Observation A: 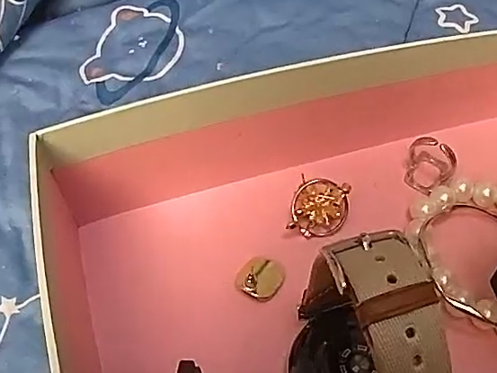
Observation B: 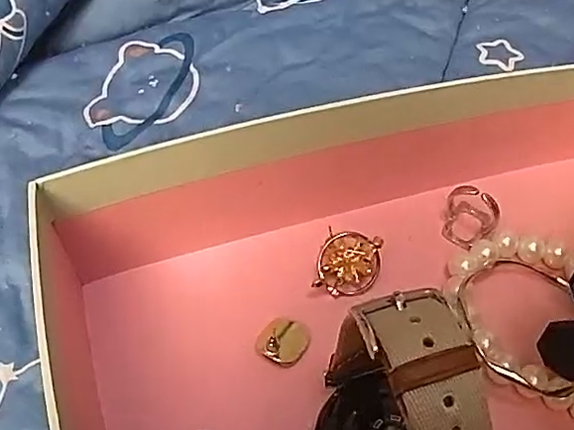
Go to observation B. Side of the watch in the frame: right.
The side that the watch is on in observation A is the right.
